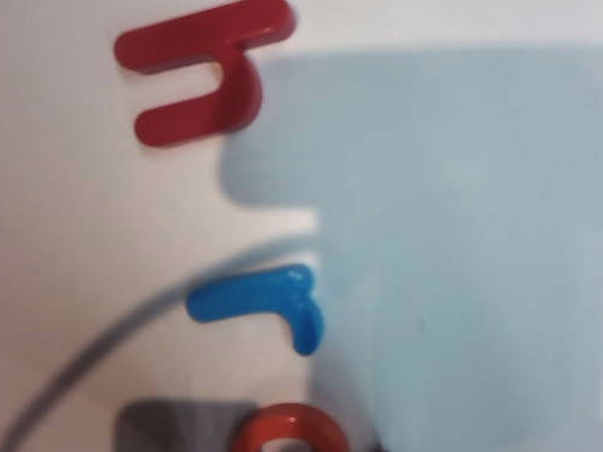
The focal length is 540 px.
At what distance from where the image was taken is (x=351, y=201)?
0.323 ft

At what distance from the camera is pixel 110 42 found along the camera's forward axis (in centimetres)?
10.2

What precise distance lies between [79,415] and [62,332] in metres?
0.017

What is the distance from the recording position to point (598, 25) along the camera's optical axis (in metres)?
0.090

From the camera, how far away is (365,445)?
102 mm

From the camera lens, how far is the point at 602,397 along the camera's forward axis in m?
0.095

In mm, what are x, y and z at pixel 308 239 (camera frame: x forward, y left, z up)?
(100, -1, -3)

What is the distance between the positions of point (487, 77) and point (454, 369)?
53 mm

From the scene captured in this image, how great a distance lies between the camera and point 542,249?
0.094 metres

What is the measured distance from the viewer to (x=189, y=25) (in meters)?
0.096

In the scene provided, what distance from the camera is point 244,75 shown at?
0.096m

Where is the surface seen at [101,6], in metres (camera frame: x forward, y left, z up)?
(0.102, 0.036, 0.040)

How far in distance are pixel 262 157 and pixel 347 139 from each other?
0.016 m

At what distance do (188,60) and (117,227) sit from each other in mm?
34

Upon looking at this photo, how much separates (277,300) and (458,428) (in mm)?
42

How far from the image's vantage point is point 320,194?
99mm

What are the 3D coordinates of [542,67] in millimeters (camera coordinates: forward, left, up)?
(92, -41, 27)

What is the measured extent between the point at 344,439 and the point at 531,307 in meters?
0.042
